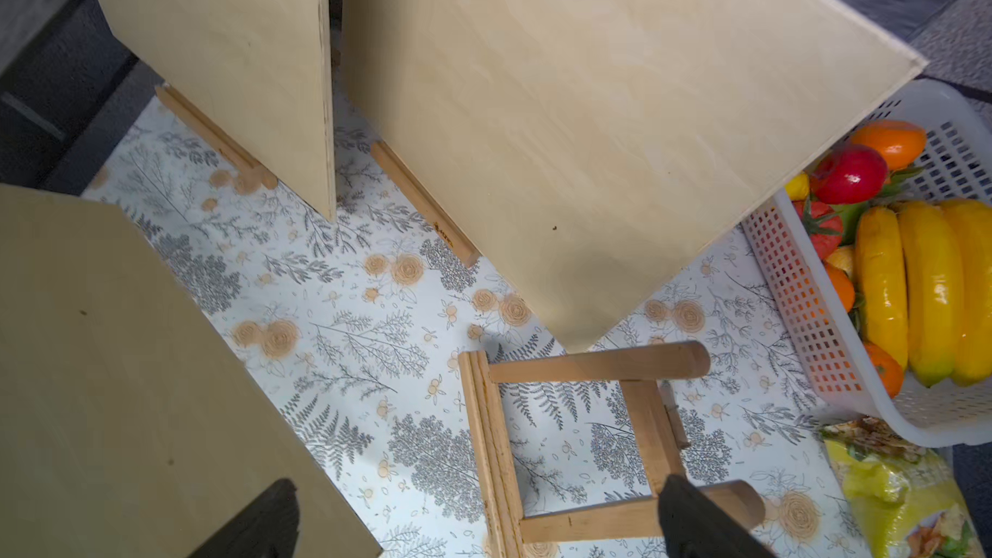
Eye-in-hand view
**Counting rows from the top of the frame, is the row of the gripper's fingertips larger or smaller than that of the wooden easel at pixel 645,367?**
larger

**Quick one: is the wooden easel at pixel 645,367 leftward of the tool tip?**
no

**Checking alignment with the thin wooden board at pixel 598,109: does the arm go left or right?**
right

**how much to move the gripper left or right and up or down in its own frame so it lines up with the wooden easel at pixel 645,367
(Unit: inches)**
right by 3.9 in, down by 1.8 in

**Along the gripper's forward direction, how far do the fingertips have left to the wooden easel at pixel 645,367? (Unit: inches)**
around 4.4 in

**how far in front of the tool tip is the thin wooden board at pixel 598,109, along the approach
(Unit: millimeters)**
around 236 mm

